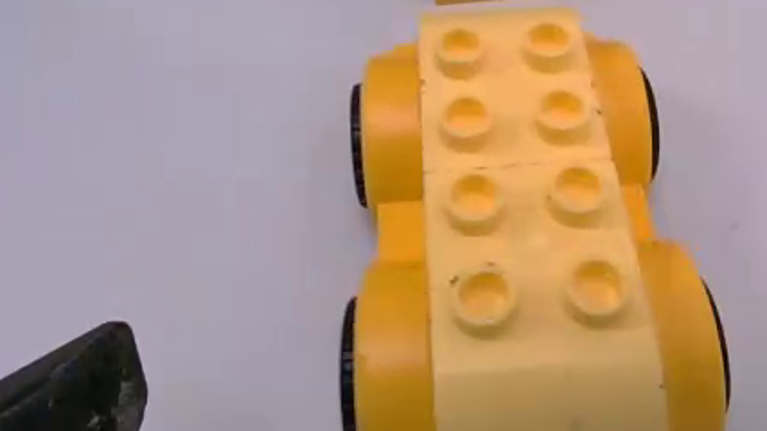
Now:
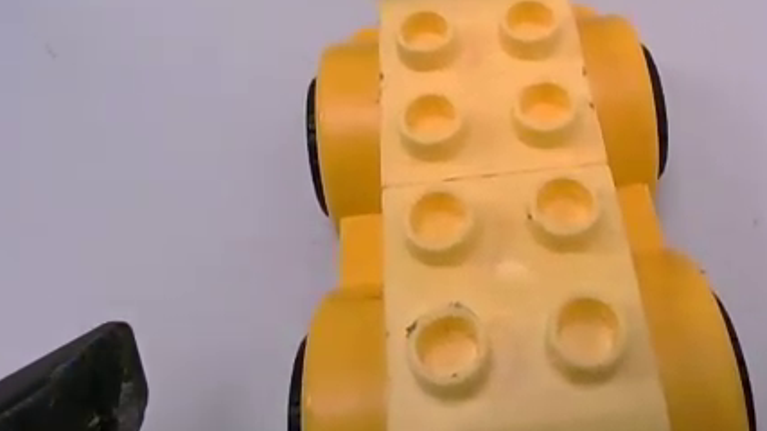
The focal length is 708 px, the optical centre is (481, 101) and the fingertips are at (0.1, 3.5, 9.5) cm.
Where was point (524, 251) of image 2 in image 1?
[544, 225]
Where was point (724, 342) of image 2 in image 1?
[707, 311]
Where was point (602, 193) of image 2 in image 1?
[608, 181]
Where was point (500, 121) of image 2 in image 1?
[524, 120]
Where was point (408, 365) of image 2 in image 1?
[450, 311]
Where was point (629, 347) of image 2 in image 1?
[629, 299]
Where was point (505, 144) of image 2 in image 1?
[528, 140]
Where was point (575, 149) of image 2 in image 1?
[586, 146]
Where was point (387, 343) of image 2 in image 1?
[430, 297]
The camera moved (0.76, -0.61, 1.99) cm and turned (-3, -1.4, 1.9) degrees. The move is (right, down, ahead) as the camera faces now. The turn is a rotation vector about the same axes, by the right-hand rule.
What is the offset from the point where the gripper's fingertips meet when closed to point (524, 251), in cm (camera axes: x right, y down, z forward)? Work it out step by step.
In image 1: (544, 225)
Lens distortion: small
Without the rotation = (544, 225) rotated by (3, 1.4, -1.9) degrees = (564, 185)
Shift in y = 185 - 251 = -66 px
Pixels from centre = 185 - 101 = 84 px
Depth = (focal length × move down - pixels from centre × move ahead) / shift = (708 × (-0.61) - 84 × 1.99) / (-66) = (-431.88 - 167.16) / (-66) = -599.04 / (-66) = 9.1 cm
Right of the camera = (x - centre x) × depth / focal length = (524 - 481) × 9.1 / 708 = 0.6 cm
Down from the camera = (y - centre y) × depth / focal length = (251 - 101) × 9.1 / 708 = 1.9 cm
Offset = (right, down, depth) - fingertips = (0.6, 1.9, 9.1) - (0.1, 3.5, 9.5) = (0.5, -1.6, -0.4) cm
Would closing now pinch that exact spot? maybe
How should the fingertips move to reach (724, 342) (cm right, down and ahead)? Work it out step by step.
In image 1: (707, 311)
Lens distortion: small
Without the rotation = (707, 311) rotated by (3, 1.4, -1.9) degrees = (729, 265)
Shift in y = 265 - 342 = -77 px
Pixels from centre = 265 - 101 = 164 px
Depth = (focal length × move down - pixels from centre × move ahead) / shift = (708 × (-0.61) - 164 × 1.99) / (-77) = (-431.88 - 326.36) / (-77) = -758.24 / (-77) = 9.8 cm
Right of the camera = (x - centre x) × depth / focal length = (724 - 481) × 9.8 / 708 = 3.4 cm
Down from the camera = (y - centre y) × depth / focal length = (342 - 101) × 9.8 / 708 = 3.3 cm
Offset = (right, down, depth) - fingertips = (3.4, 3.3, 9.8) - (0.1, 3.5, 9.5) = (3.3, -0.2, 0.3) cm
Would closing now pinch that exact spot? maybe
